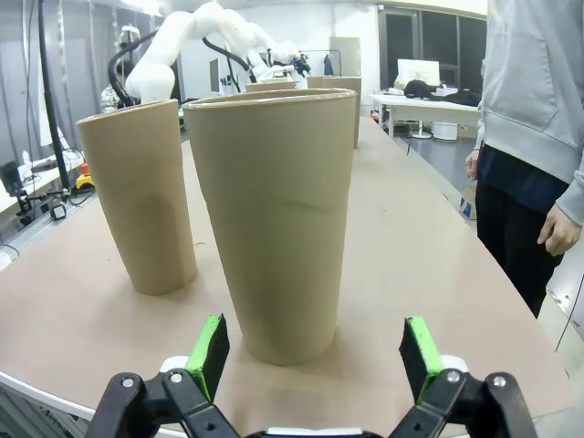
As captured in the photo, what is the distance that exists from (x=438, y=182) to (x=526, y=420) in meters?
3.399

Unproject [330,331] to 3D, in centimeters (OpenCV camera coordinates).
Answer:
(2.6, 6.7, 21.5)

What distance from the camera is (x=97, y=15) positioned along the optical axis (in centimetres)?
326.3

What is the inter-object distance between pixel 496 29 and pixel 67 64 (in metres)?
4.355

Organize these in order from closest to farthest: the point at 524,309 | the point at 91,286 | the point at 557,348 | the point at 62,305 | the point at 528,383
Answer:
the point at 528,383, the point at 524,309, the point at 62,305, the point at 91,286, the point at 557,348

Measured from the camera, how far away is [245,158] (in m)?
0.136

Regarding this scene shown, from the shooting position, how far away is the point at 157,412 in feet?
0.281

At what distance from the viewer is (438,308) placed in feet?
0.808

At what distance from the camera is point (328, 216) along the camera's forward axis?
163 millimetres

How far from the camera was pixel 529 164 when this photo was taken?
0.545m

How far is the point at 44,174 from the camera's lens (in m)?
0.999

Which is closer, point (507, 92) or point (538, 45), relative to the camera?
point (538, 45)

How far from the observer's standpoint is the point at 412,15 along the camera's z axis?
499.8 cm

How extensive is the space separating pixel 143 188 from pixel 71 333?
14.8cm

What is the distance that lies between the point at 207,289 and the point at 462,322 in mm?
220

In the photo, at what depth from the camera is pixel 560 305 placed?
1.364 m

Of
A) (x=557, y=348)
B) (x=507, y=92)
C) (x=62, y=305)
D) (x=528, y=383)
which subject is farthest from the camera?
(x=557, y=348)

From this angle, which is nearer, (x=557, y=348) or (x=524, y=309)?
(x=524, y=309)

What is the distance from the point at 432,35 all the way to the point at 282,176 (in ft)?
22.293

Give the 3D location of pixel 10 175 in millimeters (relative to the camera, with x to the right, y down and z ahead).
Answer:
(-968, -194, 826)

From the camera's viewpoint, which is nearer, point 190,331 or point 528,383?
point 528,383

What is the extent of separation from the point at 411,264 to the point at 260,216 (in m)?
0.206

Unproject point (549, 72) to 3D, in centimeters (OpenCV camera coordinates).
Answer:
(50.2, -31.1, 44.5)
